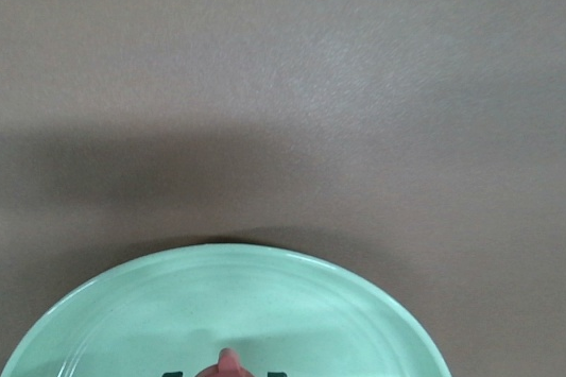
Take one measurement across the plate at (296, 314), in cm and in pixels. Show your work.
True span ≈ 16.6 cm
Opposite edges: (14, 351), (444, 362)
Span in pixels = √((444 - 14)² + (362 - 351)²) = 430 px
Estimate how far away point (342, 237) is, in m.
0.17
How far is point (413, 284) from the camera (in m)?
0.18
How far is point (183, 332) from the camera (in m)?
0.18
